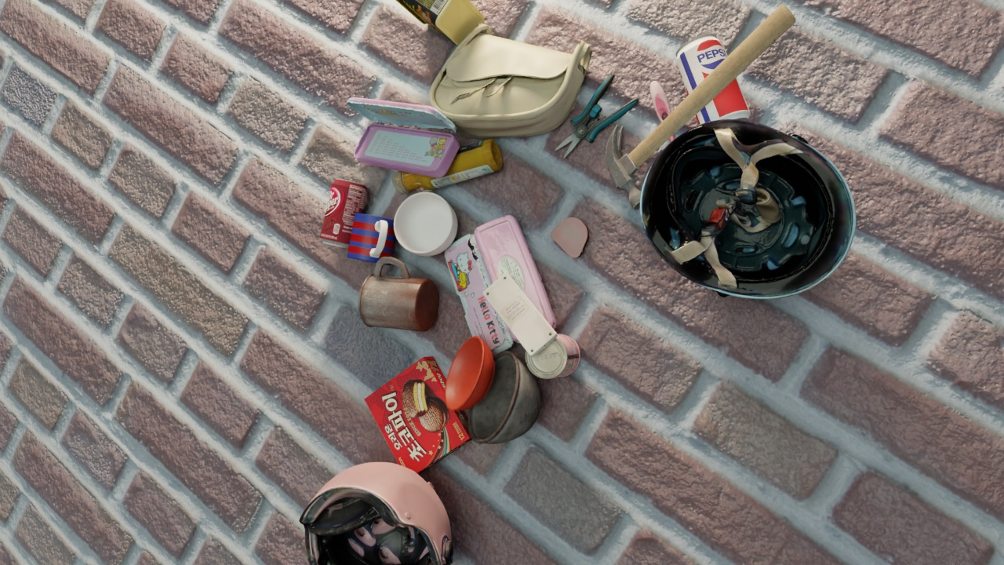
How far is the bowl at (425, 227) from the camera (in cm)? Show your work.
Endpoints: (425, 191), (425, 256)
Physical span ≈ 10.9 cm
Span in the image = 256 - 191 = 65 px
Focal length ≈ 720 px
Distance from the camera = focal length × physical span / span in the image = 720 × 10.9 / 65 = 120.7 cm
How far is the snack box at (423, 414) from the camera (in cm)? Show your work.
Endpoints: (397, 375), (441, 459)
Physical span ≈ 15.7 cm
Span in the image = √((441 - 397)² + (459 - 375)²) = 95 px
Distance from the camera = focal length × physical span / span in the image = 720 × 15.7 / 95 = 119.0 cm
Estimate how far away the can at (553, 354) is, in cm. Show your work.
Endpoints: (531, 373), (578, 345)
Physical span ≈ 8.3 cm
Span in the image = √((578 - 531)² + (373 - 345)²) = 55 px
Distance from the camera = focal length × physical span / span in the image = 720 × 8.3 / 55 = 108.7 cm
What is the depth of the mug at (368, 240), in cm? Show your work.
Endpoints: (371, 215), (371, 262)
Physical span ≈ 7.9 cm
Span in the image = 262 - 215 = 47 px
Distance from the camera = focal length × physical span / span in the image = 720 × 7.9 / 47 = 121.0 cm
